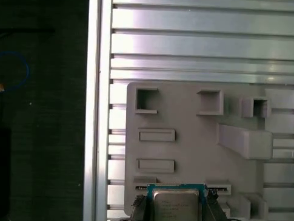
How far into the scene is the cpu located at column 175, row 219, counting from the camera?
Roughly 14.4 cm.
Camera-wise, pixel column 115, row 17 or pixel column 74, row 40, which is closer?
It looks like pixel column 115, row 17 is nearer.
How much further away from here is pixel column 3, row 98 than pixel column 292, row 11?
Looks like 89.0 cm.
Which object, pixel column 55, row 3 or pixel column 268, row 185, has more distance to the camera?
Looks like pixel column 55, row 3.
Pixel column 15, row 68 is how far from the camera?
It's 126.2 cm away.
